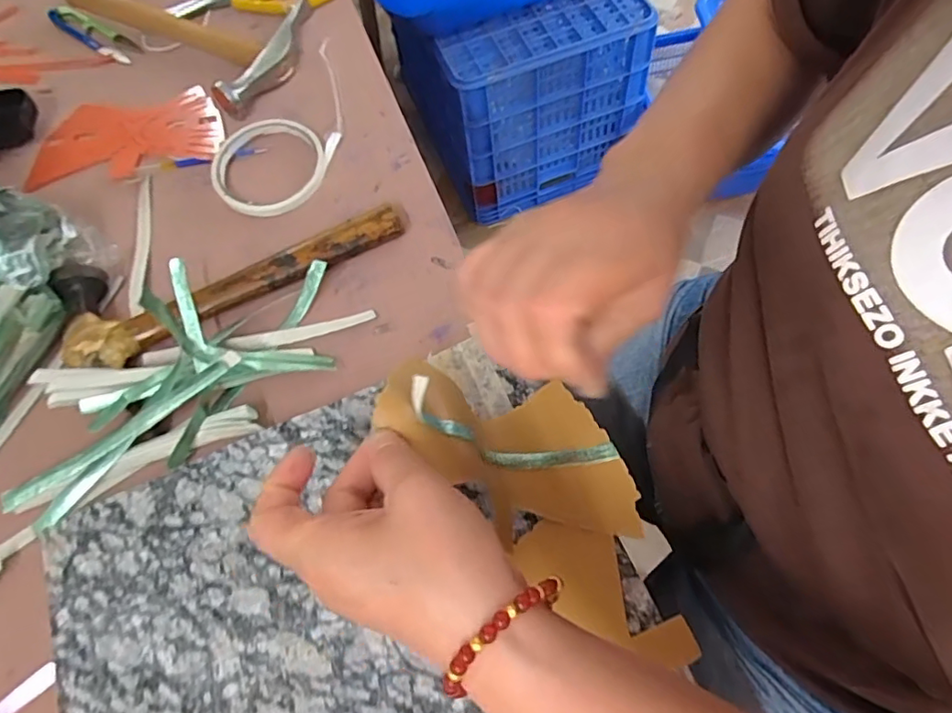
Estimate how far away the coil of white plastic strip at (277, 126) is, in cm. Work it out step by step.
Edges: (336, 76), (218, 196)
True span ≈ 14.0 cm
Span in pixels = √((336 − 218)² + (196 − 76)²) = 168 px
Focal length ≈ 560 px
Distance from the camera = focal length × true span / span in pixels = 560 × 14.0 / 168 = 46.7 cm
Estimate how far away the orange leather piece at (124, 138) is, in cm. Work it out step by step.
Edges: (32, 164), (225, 132)
True span ≈ 16.7 cm
Span in pixels = √((225 − 32)² + (164 − 132)²) = 196 px
Distance from the camera = focal length × true span / span in pixels = 560 × 16.7 / 196 = 47.7 cm
